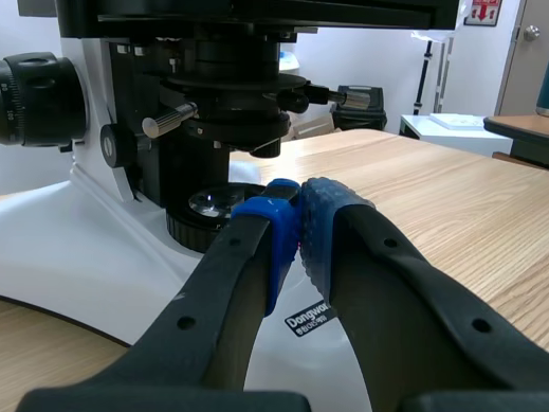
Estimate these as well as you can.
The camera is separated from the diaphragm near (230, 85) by 6 in.
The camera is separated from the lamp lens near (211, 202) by 8 in.
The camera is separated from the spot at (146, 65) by 8 in.
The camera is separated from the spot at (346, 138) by 28 in.
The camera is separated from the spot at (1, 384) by 8 in.
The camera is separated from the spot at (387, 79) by 81 in.
